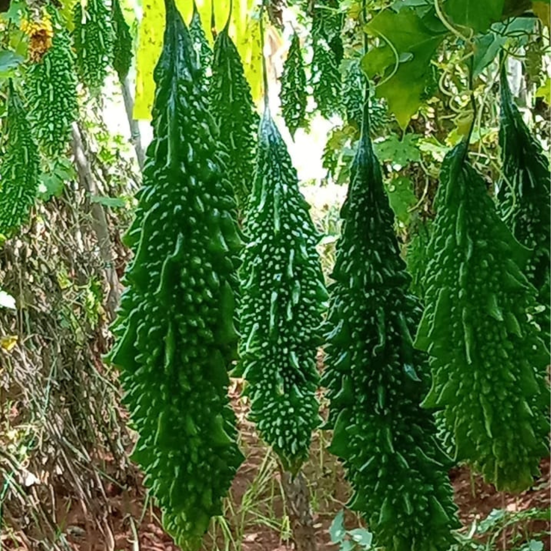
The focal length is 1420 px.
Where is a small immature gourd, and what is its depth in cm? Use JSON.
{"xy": [280, 304], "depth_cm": 84.3}
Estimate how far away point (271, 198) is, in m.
0.86
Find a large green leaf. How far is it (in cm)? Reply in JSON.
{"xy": [403, 56], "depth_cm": 83.7}
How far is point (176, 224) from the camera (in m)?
0.75
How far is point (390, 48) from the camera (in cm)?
84.2
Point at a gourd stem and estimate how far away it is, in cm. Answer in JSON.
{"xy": [472, 103], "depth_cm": 79.8}
